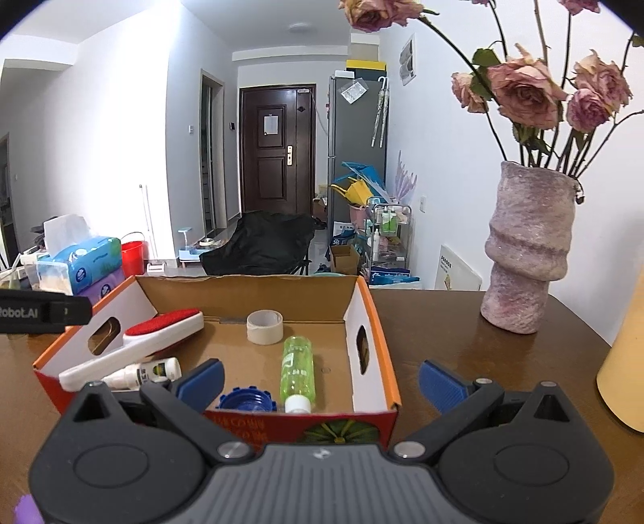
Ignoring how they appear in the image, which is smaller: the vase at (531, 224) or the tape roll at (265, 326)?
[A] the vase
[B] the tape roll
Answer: B
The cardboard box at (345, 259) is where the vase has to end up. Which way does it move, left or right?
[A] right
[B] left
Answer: B
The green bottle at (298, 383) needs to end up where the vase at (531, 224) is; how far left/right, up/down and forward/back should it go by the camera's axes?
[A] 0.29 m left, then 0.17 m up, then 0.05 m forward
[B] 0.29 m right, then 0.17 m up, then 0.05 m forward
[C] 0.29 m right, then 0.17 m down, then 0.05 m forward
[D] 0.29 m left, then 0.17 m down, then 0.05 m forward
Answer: B
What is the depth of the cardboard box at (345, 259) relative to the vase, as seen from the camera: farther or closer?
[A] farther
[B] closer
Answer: A
